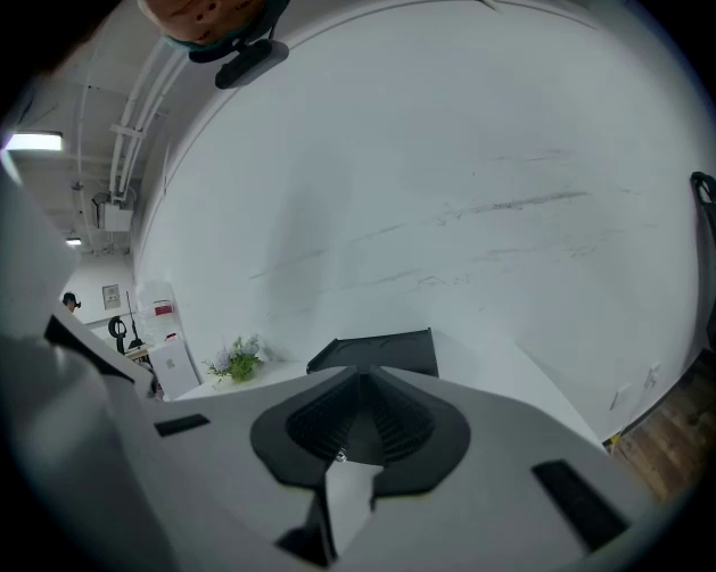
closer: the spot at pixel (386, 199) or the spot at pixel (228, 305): the spot at pixel (386, 199)
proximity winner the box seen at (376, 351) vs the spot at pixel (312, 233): the box seen at (376, 351)
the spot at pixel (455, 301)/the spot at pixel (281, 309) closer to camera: the spot at pixel (455, 301)
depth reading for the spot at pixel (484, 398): 0.056 meters
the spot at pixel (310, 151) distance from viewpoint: 0.390 meters
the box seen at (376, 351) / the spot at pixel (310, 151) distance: 0.526 meters
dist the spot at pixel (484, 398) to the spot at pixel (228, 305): 0.772 meters
